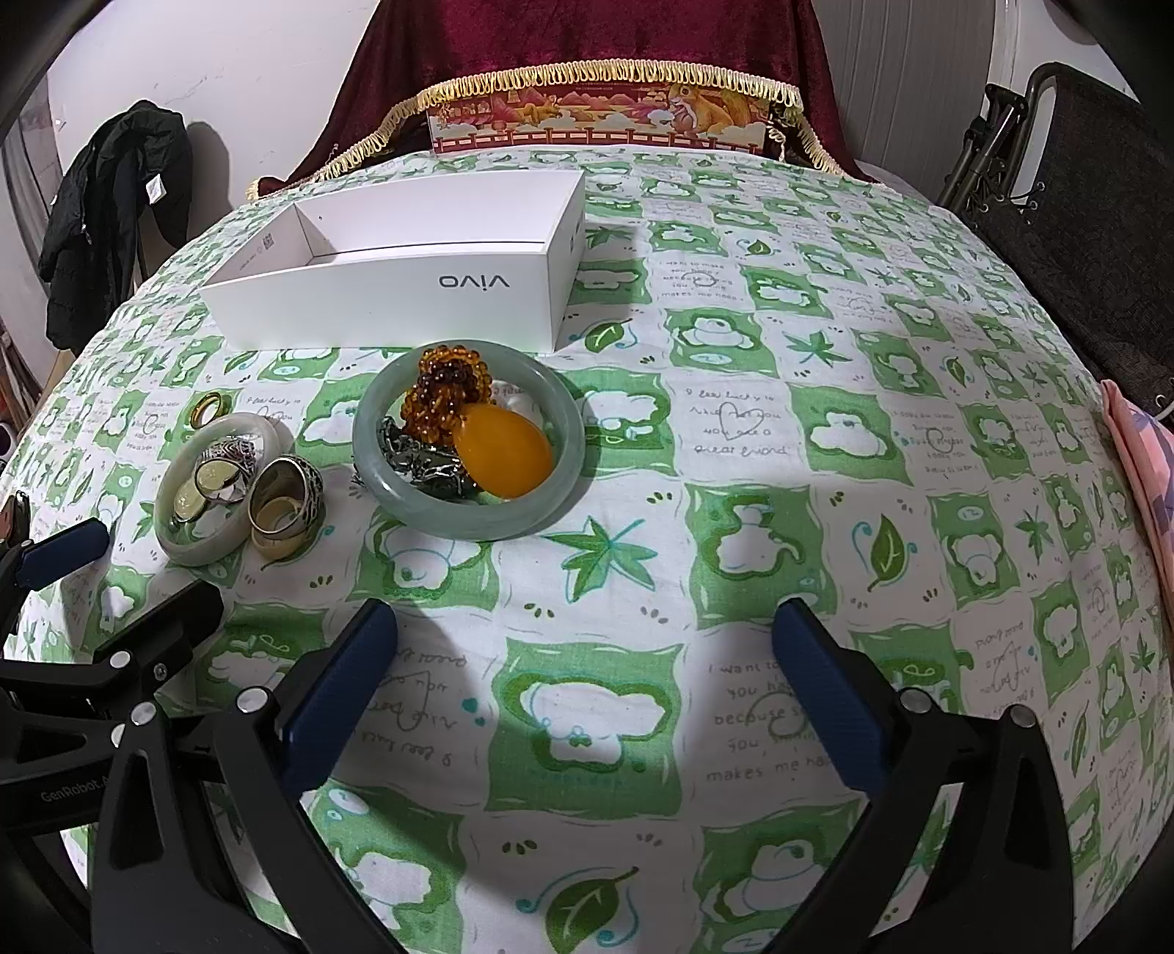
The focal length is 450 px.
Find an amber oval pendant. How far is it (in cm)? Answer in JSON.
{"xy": [507, 444], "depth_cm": 12.4}
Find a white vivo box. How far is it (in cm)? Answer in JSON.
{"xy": [382, 293], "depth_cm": 15.4}
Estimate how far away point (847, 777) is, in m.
0.060
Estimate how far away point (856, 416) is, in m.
0.152
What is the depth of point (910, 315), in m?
0.199
